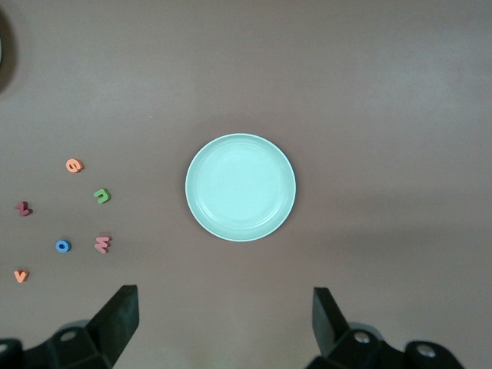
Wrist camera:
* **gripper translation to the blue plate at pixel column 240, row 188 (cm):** right: 0.0, up: 0.8 and forward: 39.6
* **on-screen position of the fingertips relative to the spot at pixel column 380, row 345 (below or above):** above
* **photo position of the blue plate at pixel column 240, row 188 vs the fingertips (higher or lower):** higher
